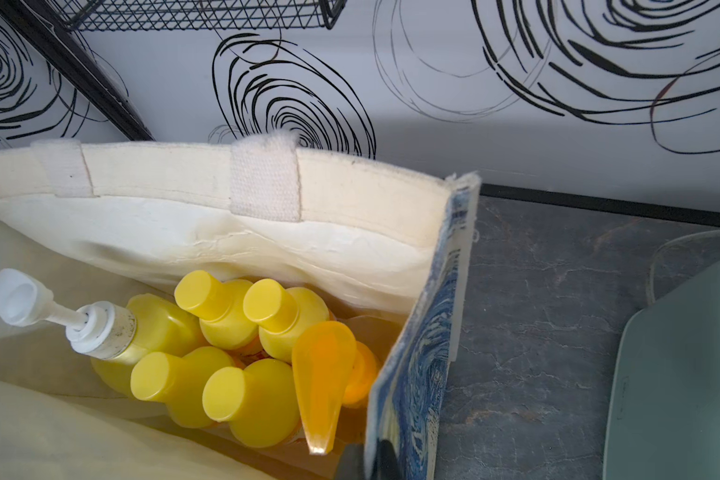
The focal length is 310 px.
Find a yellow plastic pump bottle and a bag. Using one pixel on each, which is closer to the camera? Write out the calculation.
Yellow plastic pump bottle: at (285, 311), depth ~ 19.4 cm
Bag: at (43, 210), depth ~ 22.6 cm
Depths: 19.4 < 22.6
Closer: yellow plastic pump bottle
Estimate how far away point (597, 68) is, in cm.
32.7
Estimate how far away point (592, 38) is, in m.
0.310
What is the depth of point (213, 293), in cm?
21.0
